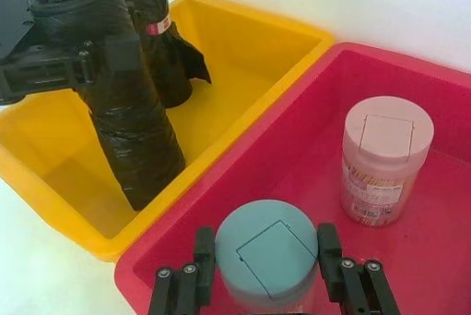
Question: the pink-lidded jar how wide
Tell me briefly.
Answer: A grasp on the pink-lidded jar requires a jaw opening of about 45mm.

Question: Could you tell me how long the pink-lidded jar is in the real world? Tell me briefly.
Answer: The estimated length of the pink-lidded jar is 88mm.

